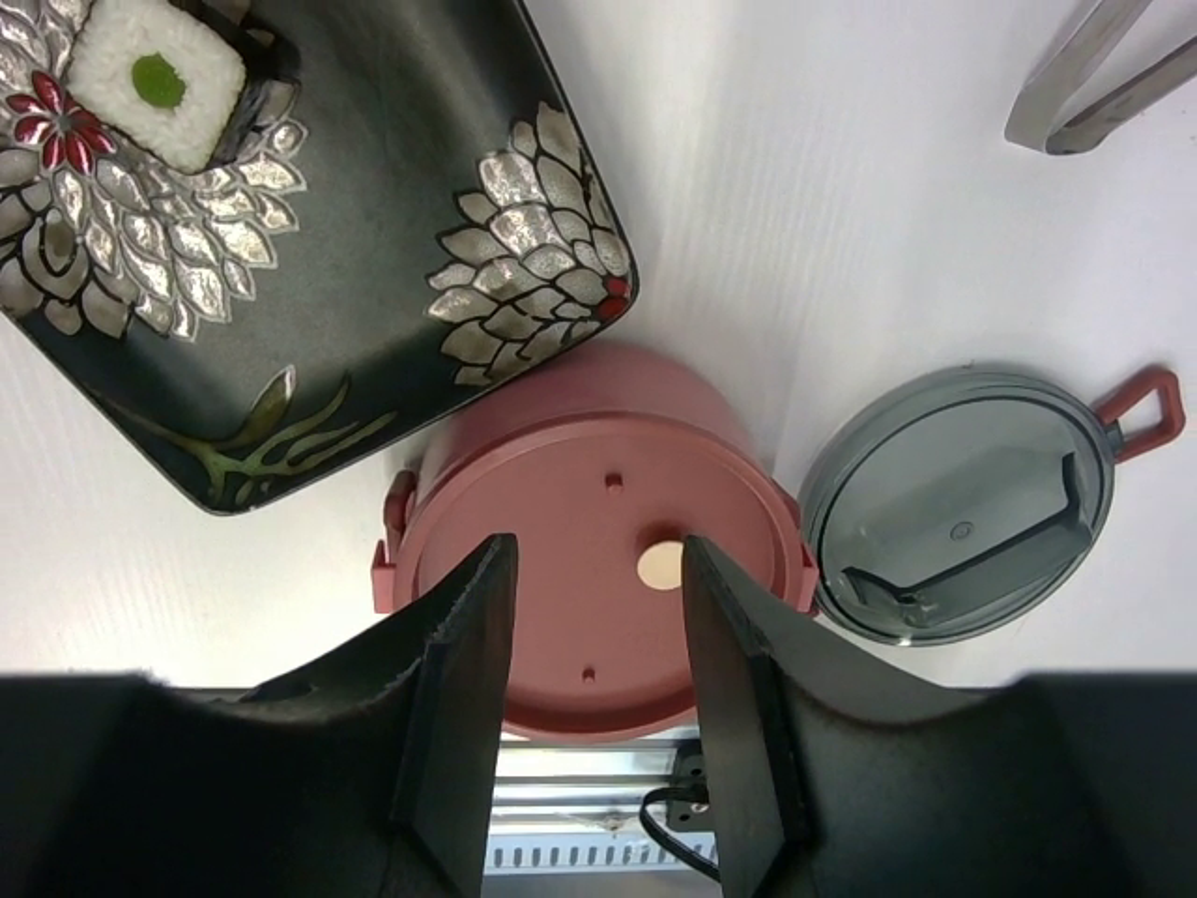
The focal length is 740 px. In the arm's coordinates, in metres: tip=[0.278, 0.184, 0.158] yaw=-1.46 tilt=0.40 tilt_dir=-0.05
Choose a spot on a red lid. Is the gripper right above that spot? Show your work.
Red lid: pixel (605, 487)
Going straight down, the gripper lands at: (577, 352)
Offset right in the image ≈ 0.007 m
Offset up in the image ≈ -0.036 m
Image right, in the arm's axes = (cos(yaw), sin(yaw)) = (cos(-1.46), sin(-1.46)) = (0.111, -0.994)
Image up, in the arm's axes = (-sin(yaw), cos(yaw)) = (0.994, 0.111)
Move = offset right · image right + offset up · image up = 0.007 · (0.111, -0.994) + (-0.036) · (0.994, 0.111) = (-0.035, -0.011) m
Target = tip + move = (0.278, 0.184) + (-0.035, -0.011) = (0.243, 0.173) m
Length of the move = √((-0.035)² + (-0.011)²) = 0.037 m
Lined up (within 0.02 m)? 0.037 ≥ 0.02, so no
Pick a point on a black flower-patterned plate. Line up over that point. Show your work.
Black flower-patterned plate: pixel (272, 313)
Going straight down, the gripper lands at: (577, 352)
Offset right in the image ≈ -0.108 m
Offset up in the image ≈ 0.014 m
Image right, in the arm's axes = (cos(yaw), sin(yaw)) = (cos(-1.46), sin(-1.46)) = (0.111, -0.994)
Image up, in the arm's axes = (-sin(yaw), cos(yaw)) = (0.994, 0.111)
Move = offset right · image right + offset up · image up = -0.108 · (0.111, -0.994) + 0.014 · (0.994, 0.111) = (0.002, 0.109) m
Target = tip + move = (0.278, 0.184) + (0.002, 0.109) = (0.280, 0.293) m
Length of the move = √(0.002² + 0.109²) = 0.109 m
Lined up before moving (within 0.02 m)? 0.109 ≥ 0.02, so no
